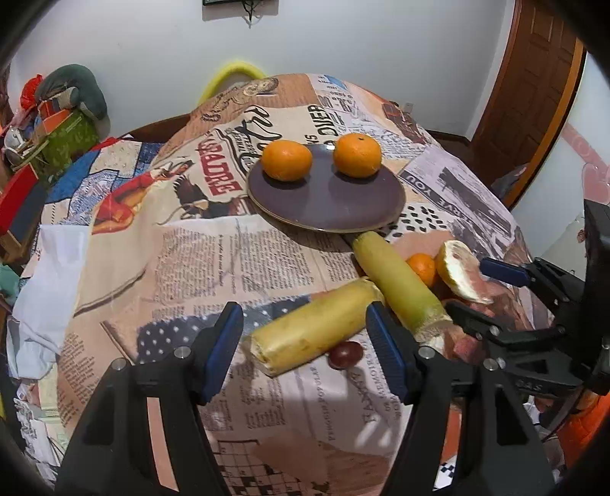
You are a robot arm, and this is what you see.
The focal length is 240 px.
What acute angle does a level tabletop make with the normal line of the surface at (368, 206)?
Roughly 74°

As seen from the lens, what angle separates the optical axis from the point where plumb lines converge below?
Roughly 38°

